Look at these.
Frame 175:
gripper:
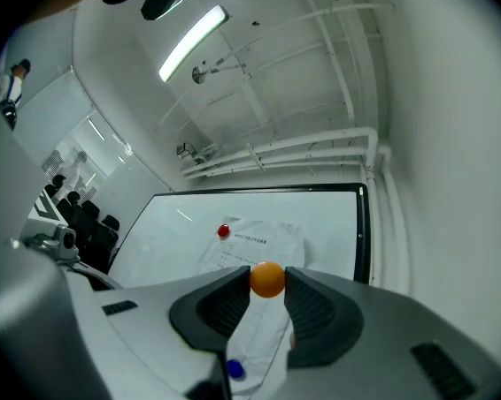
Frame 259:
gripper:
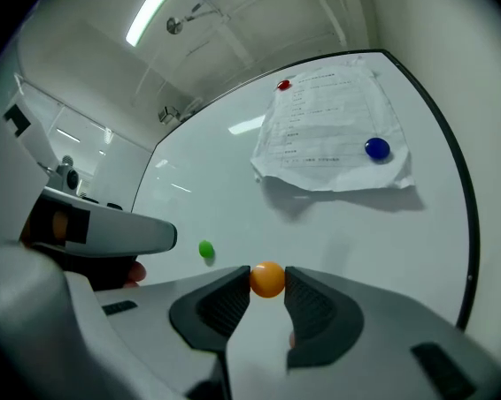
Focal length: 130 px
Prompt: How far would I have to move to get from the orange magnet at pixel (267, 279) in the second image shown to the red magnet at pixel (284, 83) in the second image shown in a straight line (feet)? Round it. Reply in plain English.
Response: Approximately 1 ft.

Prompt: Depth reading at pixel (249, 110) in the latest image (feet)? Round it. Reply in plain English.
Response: Estimated at 1 ft.

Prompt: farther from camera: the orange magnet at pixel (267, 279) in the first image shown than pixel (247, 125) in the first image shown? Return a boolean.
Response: false

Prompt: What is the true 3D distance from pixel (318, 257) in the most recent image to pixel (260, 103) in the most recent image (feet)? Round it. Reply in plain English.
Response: Somewhere around 1 ft.

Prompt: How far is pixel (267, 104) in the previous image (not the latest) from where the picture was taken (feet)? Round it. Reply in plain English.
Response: Its depth is about 6 ft.

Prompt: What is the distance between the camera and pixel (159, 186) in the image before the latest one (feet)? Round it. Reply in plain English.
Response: It's roughly 9 ft from the lens.

